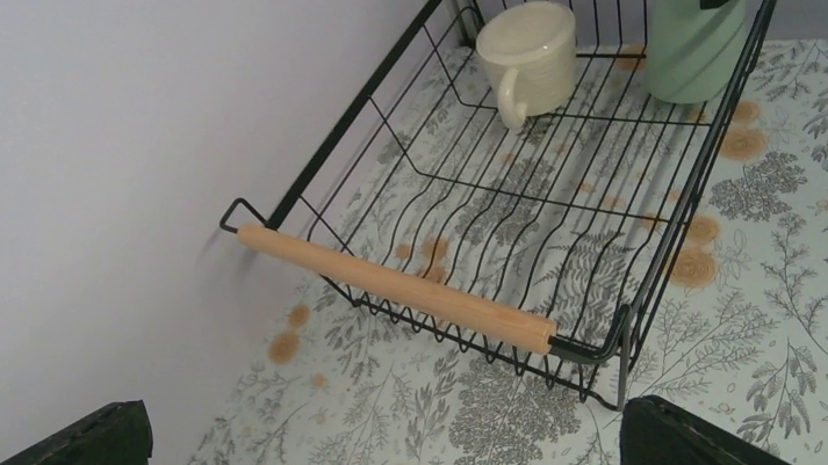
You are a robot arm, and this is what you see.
Prompt: will need to grip the cream mug near (525,41), how wide is it
Answer in centimeters. No need to be exact. Just the number.
Response: 9

Prompt: How far is the dish rack near (539,215) from the cream mug near (525,41) (centimeters)? No need to be exact. Just the number.
Response: 18

